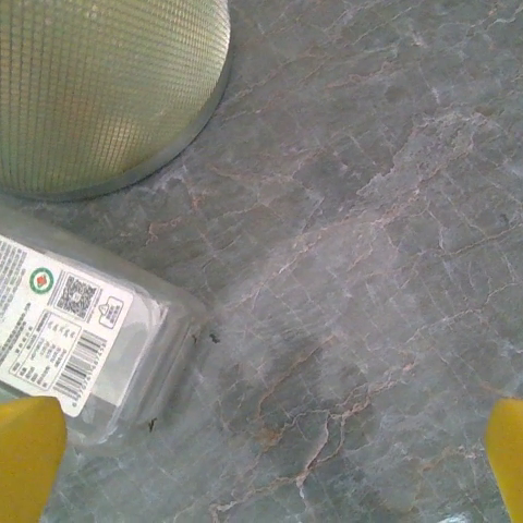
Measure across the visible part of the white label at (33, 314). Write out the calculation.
Actual size: about 6.0 cm
Opposite edges: (1, 380), (60, 261)
Size in the image = sqrt((60 - 1)^2 + (380 - 261)^2) = 133 px
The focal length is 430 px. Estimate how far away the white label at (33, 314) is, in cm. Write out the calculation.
Distance = focal length * actual size / size in the image = 430 * 6.0 / 133 = 19.4 cm
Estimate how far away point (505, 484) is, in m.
0.088
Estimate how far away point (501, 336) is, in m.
0.238
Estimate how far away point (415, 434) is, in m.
0.228
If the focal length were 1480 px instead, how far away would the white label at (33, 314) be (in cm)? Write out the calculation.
Distance = focal length * actual size / size in the image = 1480 * 6.0 / 133 = 66.8 cm
